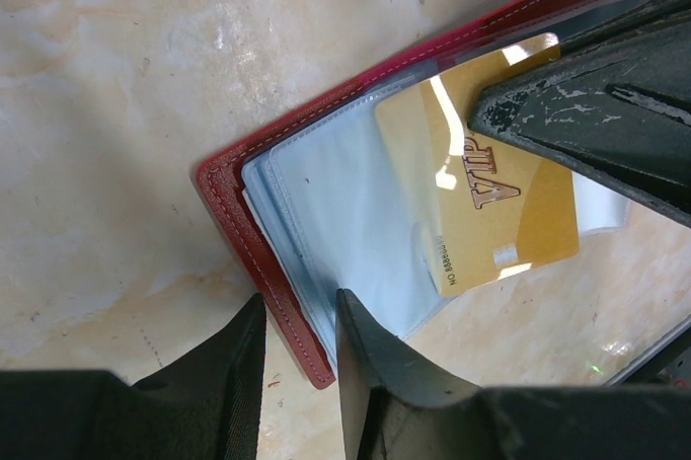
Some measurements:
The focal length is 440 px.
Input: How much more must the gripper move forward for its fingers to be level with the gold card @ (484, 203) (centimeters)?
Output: Approximately 2.8 centimeters.
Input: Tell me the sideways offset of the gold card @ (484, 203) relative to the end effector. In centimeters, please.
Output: Right 6.3 centimeters.
